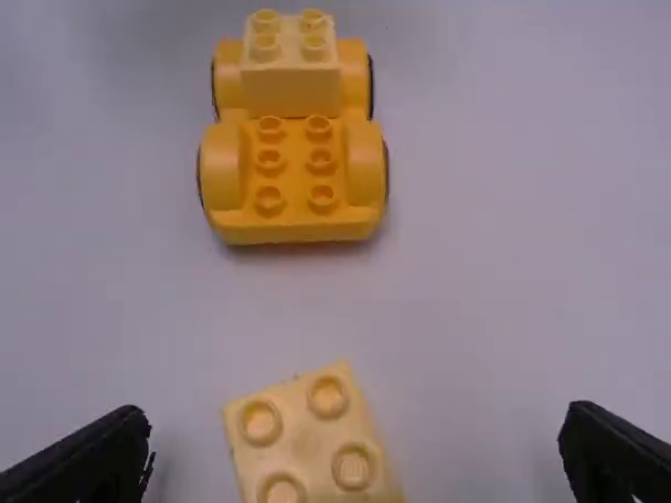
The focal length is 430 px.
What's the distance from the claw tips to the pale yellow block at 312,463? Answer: 0.5 in
